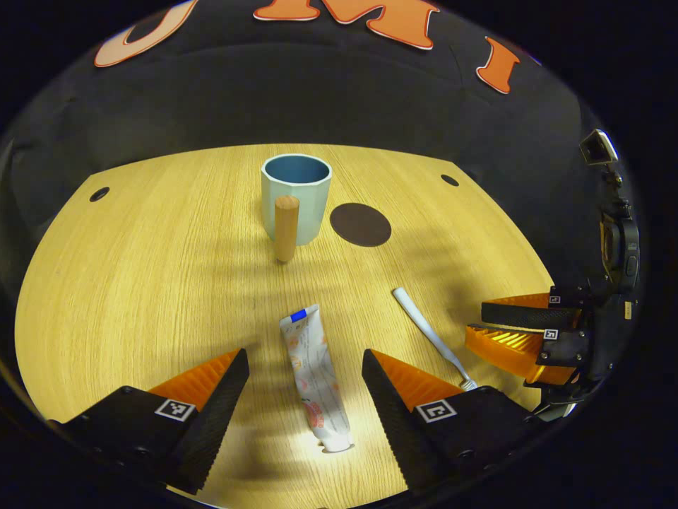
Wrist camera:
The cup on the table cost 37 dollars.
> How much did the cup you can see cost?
37 dollars
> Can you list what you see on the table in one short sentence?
I see a light blue cup with a wooden handle, a dark round coaster, a toothbrush and a crumpled tube on the table.
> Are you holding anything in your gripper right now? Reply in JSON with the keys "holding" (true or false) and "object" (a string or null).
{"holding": false, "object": null}
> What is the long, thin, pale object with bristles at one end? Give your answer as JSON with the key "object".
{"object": "toothbrush"}
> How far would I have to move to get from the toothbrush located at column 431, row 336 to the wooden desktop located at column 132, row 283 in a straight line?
0.346 meters
